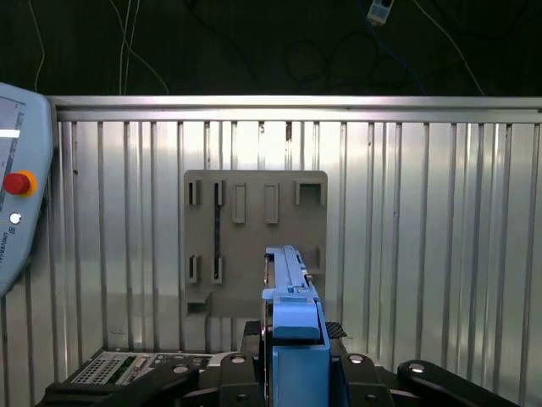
Hey, which is nearer the camera, the point at (x=19, y=274) or the point at (x=499, y=58)?
(1) the point at (x=19, y=274)
(2) the point at (x=499, y=58)
(1) the point at (x=19, y=274)

What depth does the camera see the point at (x=468, y=72) at?
(1) 2.47 metres
(2) 1.28 metres
(2) 1.28 metres

How much larger is the depth of the point at (x=99, y=83) than that of the point at (x=256, y=147)?
(1) 0.85 metres
(2) 2.80 metres
(3) 0.47 metres
(4) 1.54 metres
(1) 0.85 metres

How far back from the lens is the point at (x=356, y=28)?
(1) 0.64 metres
(2) 1.27 metres
(2) 1.27 metres

please estimate depth for the point at (x=106, y=78)
(1) 0.38 metres
(2) 0.20 metres
(3) 1.33 metres
(4) 0.71 metres
(3) 1.33 metres

